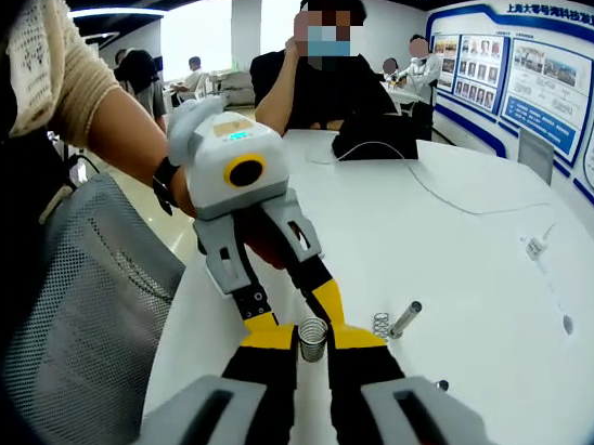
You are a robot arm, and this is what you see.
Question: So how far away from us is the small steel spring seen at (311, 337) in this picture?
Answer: about 11.7 centimetres

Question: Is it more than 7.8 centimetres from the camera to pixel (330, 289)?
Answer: yep

